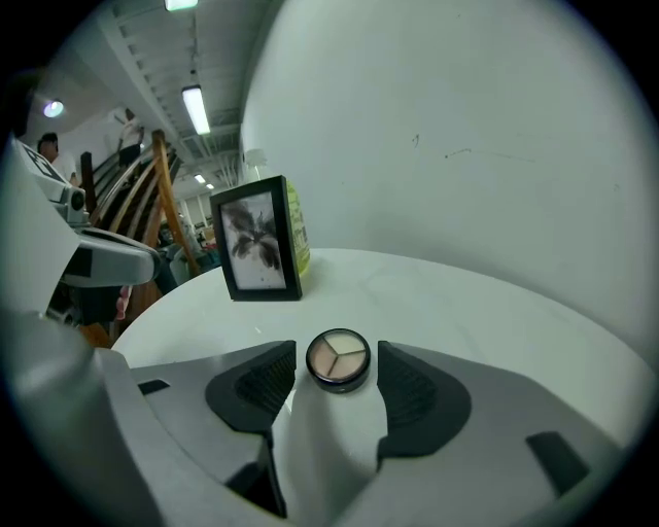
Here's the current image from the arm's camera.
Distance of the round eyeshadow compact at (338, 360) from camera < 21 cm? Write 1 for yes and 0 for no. 1
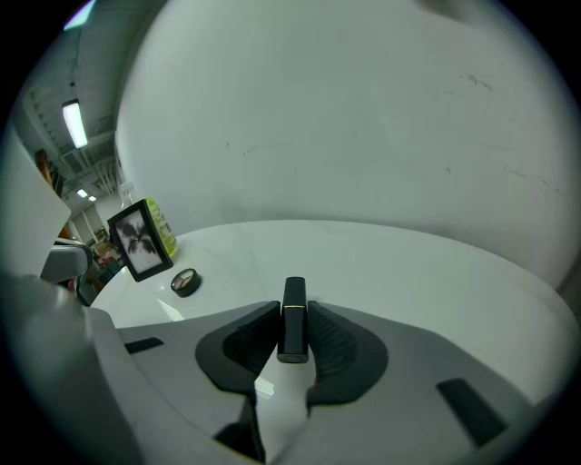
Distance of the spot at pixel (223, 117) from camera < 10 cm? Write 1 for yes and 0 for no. 0
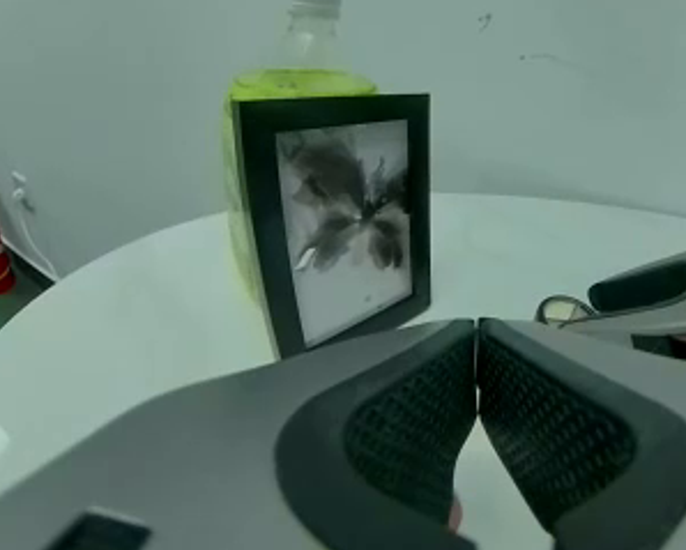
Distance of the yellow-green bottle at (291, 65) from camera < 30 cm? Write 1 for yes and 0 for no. 1
